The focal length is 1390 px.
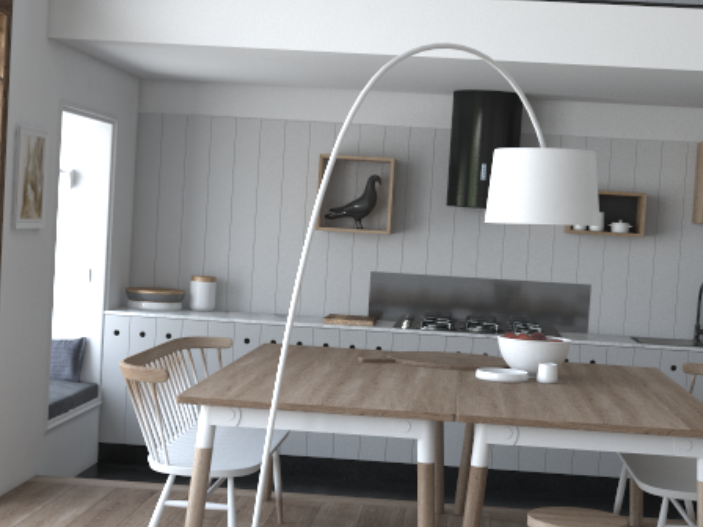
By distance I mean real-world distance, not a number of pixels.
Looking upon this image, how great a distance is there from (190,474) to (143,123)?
13.4 feet

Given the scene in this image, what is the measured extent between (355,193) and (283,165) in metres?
0.48

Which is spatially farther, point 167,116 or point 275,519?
point 167,116

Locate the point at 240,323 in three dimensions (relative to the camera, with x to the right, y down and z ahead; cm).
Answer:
(-64, 35, 801)

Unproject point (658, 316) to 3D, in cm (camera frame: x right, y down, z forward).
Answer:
(186, 32, 838)

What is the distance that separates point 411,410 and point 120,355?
382 cm

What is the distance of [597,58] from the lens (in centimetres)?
650

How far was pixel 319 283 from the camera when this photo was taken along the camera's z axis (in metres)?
8.54

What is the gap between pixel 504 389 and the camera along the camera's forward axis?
209 inches

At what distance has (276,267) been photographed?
28.1 ft

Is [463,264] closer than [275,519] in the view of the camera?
No

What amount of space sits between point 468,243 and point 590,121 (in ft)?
3.43

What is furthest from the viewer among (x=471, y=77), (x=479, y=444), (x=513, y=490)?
(x=513, y=490)

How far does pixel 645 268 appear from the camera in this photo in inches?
330

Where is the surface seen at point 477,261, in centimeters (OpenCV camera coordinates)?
(77, -1, 846)

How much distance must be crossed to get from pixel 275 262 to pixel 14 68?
267 cm

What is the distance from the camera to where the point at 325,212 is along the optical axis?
28.0ft

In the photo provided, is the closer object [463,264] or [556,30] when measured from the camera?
[556,30]

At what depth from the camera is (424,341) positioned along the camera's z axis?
793cm

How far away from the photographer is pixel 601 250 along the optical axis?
8.40 metres

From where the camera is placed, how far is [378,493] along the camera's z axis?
7.64m

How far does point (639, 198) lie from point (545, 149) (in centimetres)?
321

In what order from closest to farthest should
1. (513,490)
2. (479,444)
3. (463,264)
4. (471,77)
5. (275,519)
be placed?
(479,444), (275,519), (471,77), (513,490), (463,264)
